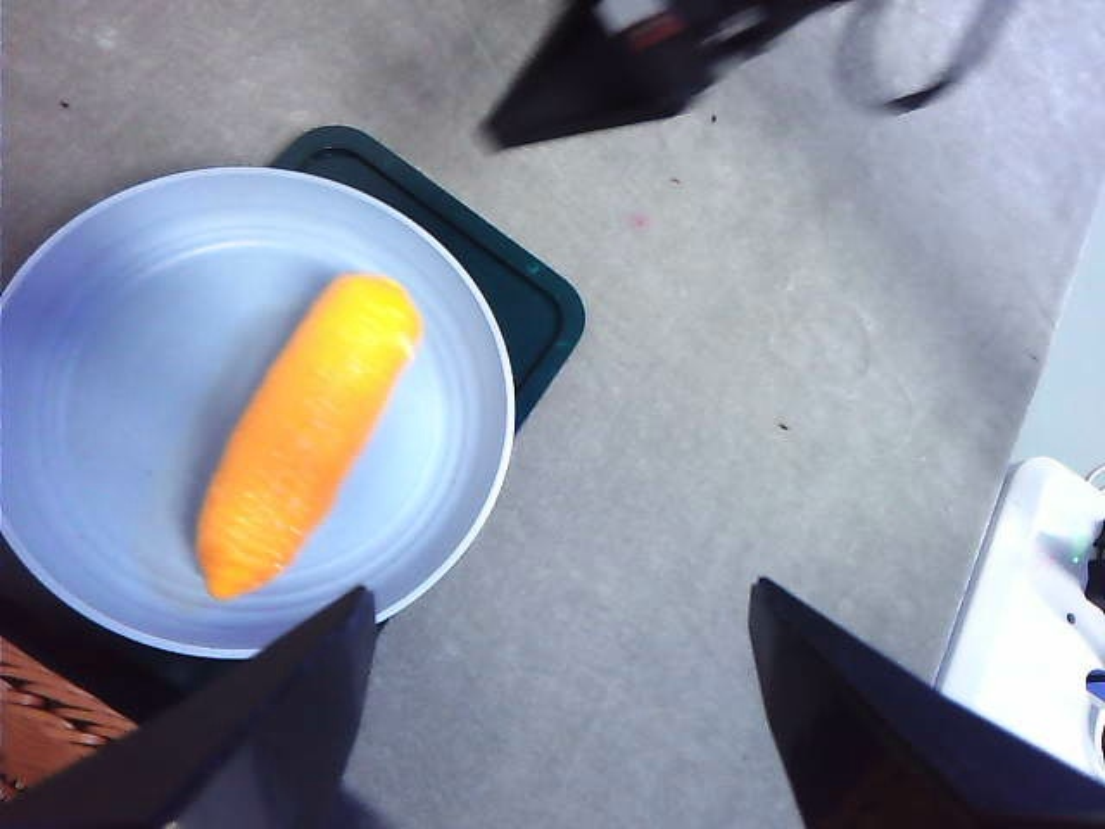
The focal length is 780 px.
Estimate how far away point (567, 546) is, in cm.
36.3
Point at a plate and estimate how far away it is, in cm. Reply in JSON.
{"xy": [121, 311], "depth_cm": 33.0}
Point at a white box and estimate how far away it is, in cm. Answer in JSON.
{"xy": [1036, 589], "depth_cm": 42.9}
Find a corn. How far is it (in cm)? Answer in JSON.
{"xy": [313, 434], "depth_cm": 30.6}
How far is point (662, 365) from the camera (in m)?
0.41
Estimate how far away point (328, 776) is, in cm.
10.4
